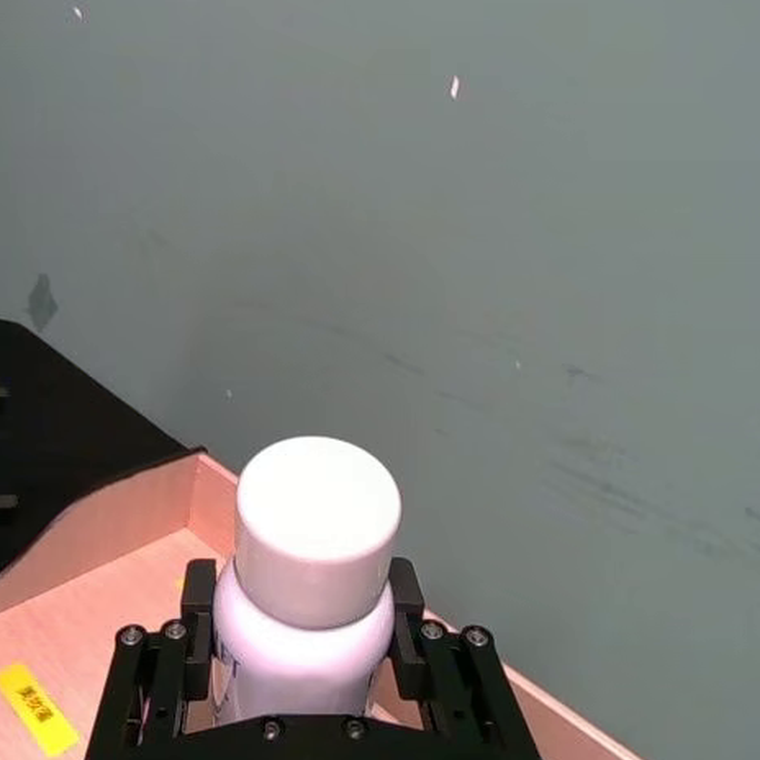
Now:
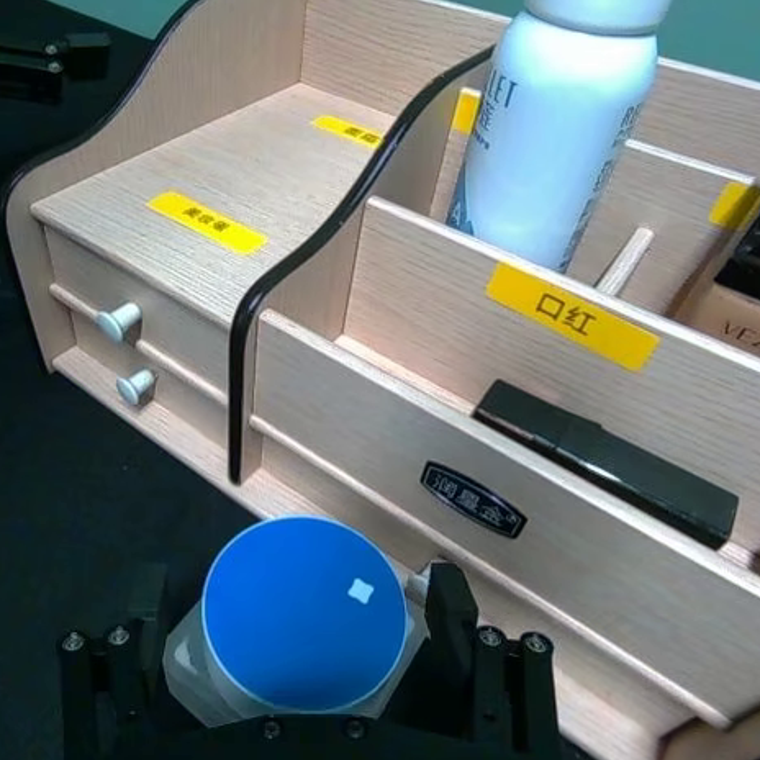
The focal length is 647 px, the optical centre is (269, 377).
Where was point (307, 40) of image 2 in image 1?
[193, 500]
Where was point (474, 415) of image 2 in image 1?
out of view
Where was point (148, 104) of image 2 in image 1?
[27, 570]
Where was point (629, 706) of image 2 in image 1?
out of view
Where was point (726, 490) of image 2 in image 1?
out of view
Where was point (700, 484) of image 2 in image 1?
out of view
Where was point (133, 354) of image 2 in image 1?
out of view
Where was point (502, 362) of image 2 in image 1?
out of view
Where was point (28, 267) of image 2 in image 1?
out of view
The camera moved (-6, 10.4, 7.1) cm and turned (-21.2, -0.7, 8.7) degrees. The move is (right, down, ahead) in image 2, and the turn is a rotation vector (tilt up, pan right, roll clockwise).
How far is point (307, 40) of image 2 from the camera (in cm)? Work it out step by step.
Same point in image 1: (193, 500)
Lens distortion: small
Corrected for the turn = (193, 500) rotated by (21.2, 0.7, -8.7) degrees = (202, 268)
Shift in y = 268 − 40 = 228 px
Pixels from centre = 268 − 377 = -109 px
Depth = (focal length × move down − pixels from centre × move ahead) ÷ shift = (647 × 10.4 − (-109) × 7.1) ÷ 228 = (6728.8 − (-773.9)) ÷ 228 = 7502.7 ÷ 228 = 32.9 cm
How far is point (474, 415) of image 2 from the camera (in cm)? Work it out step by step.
Same point in image 1: out of view, so can't triangulate
Depth by eye ≈ 20.7 cm
